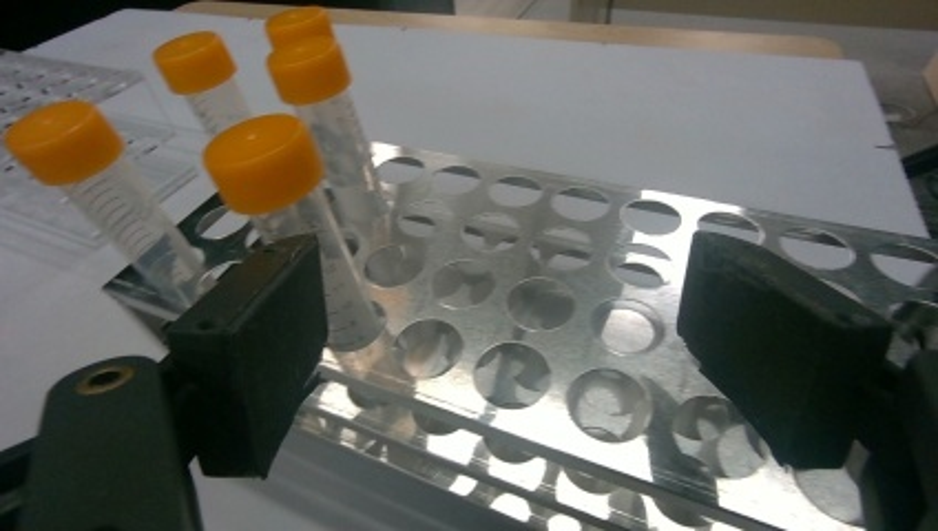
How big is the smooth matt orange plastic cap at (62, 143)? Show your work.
Real size ≈ 2.1 cm
Endpoints: (32, 174), (96, 110)
Size in the image = √((96 − 32)² + (174 − 110)²) = 91 px
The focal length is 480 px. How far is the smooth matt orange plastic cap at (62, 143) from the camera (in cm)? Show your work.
Depth = focal length × real size ÷ size in the image = 480 × 2.1 ÷ 91 = 11.1 cm
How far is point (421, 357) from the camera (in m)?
0.127
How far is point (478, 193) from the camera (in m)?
0.171
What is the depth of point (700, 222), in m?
0.157
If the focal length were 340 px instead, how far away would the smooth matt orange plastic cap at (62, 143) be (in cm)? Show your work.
Depth = focal length × real size ÷ size in the image = 340 × 2.1 ÷ 91 = 7.8 cm
